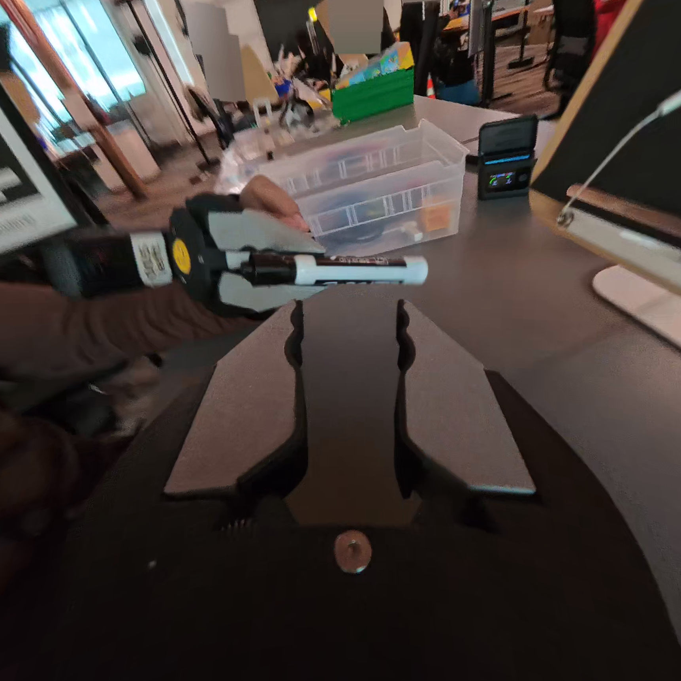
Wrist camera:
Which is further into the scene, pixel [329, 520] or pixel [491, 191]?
The more distant is pixel [491, 191].
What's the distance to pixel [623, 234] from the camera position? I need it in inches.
It's 7.4 inches away.
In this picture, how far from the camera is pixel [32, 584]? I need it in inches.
The depth is 11.4 inches.
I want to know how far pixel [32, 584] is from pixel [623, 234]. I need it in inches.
I get 20.7 inches.
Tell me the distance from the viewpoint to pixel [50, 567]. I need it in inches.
It's roughly 11.8 inches from the lens.
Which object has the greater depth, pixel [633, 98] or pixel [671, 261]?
My answer is pixel [633, 98].
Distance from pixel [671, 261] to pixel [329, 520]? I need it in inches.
roughly 10.0 inches
